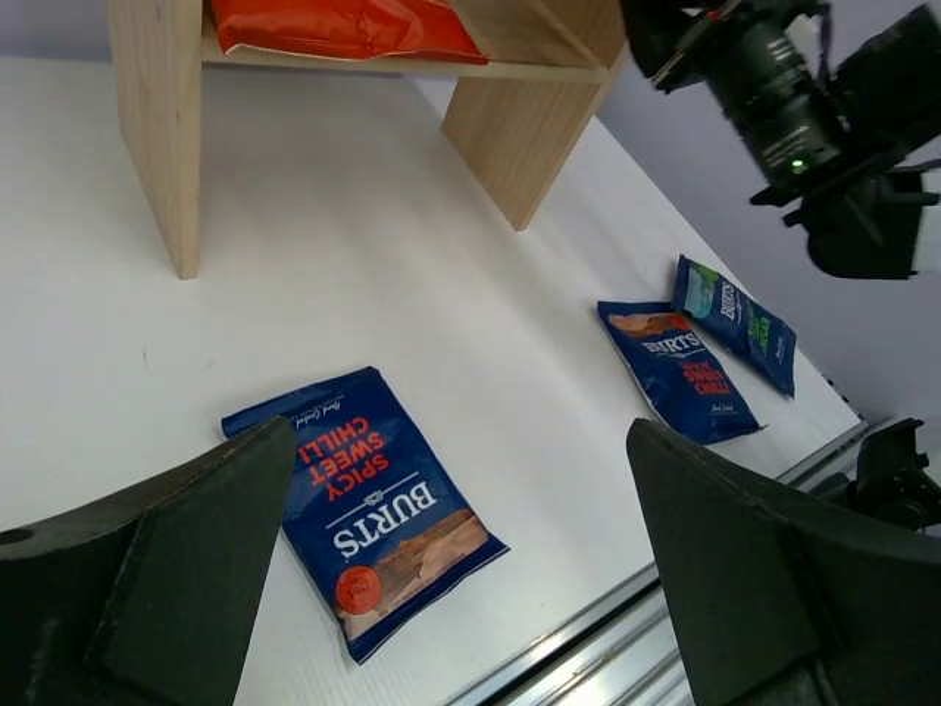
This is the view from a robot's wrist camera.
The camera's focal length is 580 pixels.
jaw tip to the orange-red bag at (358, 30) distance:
0.324 meters
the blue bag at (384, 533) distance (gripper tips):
0.280 meters
